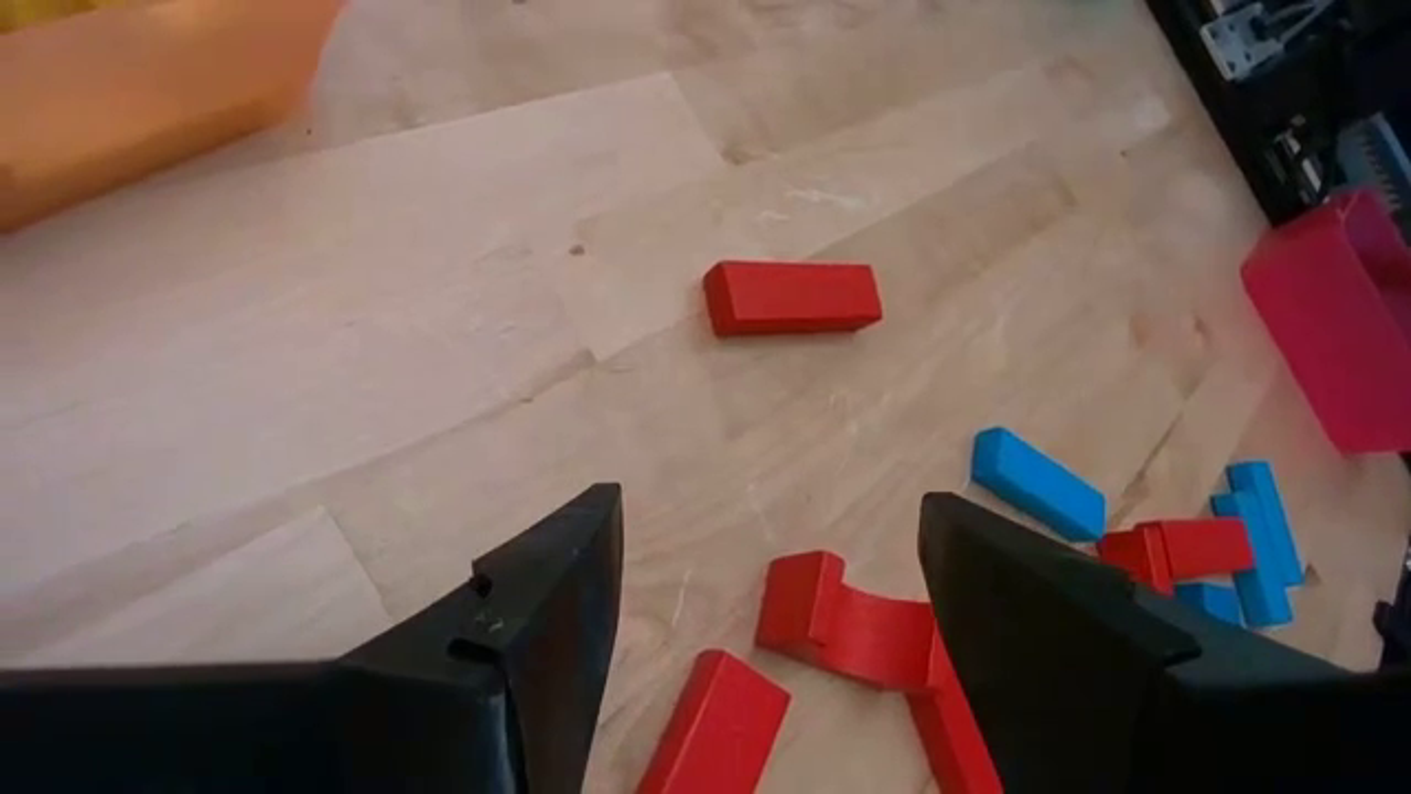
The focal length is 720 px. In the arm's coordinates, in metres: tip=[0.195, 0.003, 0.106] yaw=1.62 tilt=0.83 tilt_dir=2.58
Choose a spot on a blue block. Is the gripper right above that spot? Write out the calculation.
Blue block: at (1021, 475)
Where the gripper would land: (524, 577)
Error right in the picture ≈ 0.217 m
Error up in the picture ≈ 0.049 m
Picture right, in the arm's axes = (cos(yaw), sin(yaw)) = (cos(1.62), sin(1.62)) = (-0.049, 0.999)
Picture up, in the arm's axes = (-sin(yaw), cos(yaw)) = (-0.999, -0.049)
Move = error right * picture right + error up * picture up = 0.217 * (-0.049, 0.999) + 0.049 * (-0.999, -0.049) = (-0.060, 0.214) m
Goal = tip + move = (0.195, 0.003) + (-0.060, 0.214) = (0.135, 0.217) m
Length of the move = sqrt((-0.060)^2 + 0.214^2) = 0.222 m
Lined up (within 0.02 m)? 0.222 >= 0.02, so no
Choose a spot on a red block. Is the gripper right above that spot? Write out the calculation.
Red block: at (766, 296)
Where the gripper would land: (524, 577)
Error right in the picture ≈ 0.080 m
Error up in the picture ≈ 0.104 m
Picture right, in the arm's axes = (cos(yaw), sin(yaw)) = (cos(1.62), sin(1.62)) = (-0.049, 0.999)
Picture up, in the arm's axes = (-sin(yaw), cos(yaw)) = (-0.999, -0.049)
Move = error right * picture right + error up * picture up = 0.080 * (-0.049, 0.999) + 0.104 * (-0.999, -0.049) = (-0.108, 0.075) m
Goal = tip + move = (0.195, 0.003) + (-0.108, 0.075) = (0.087, 0.078) m
Length of the move = sqrt((-0.108)^2 + 0.075^2) = 0.131 m
Lined up (within 0.02 m)? 0.131 >= 0.02, so no
